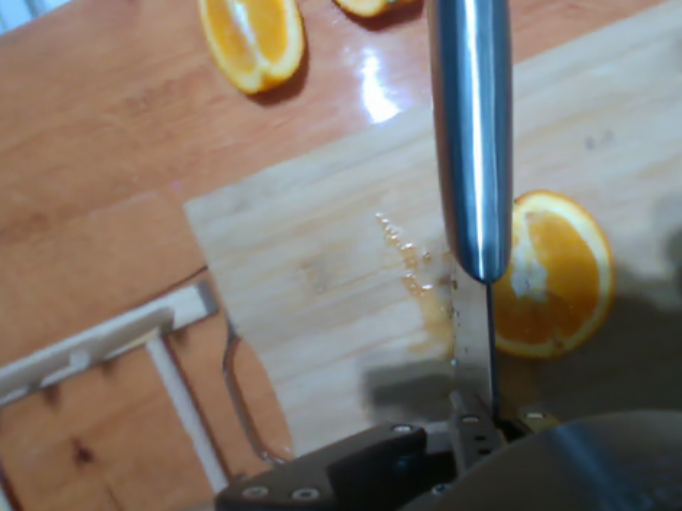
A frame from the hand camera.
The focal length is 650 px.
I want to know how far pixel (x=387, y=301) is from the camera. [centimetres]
That's 35.2 centimetres.

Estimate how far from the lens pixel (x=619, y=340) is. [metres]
Around 0.338 metres.

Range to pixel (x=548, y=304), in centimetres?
30.3 centimetres, roughly.

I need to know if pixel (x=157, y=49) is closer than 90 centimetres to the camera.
yes

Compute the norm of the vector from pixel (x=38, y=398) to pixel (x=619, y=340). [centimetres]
33.6 centimetres or so.

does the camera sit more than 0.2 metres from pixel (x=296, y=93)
yes

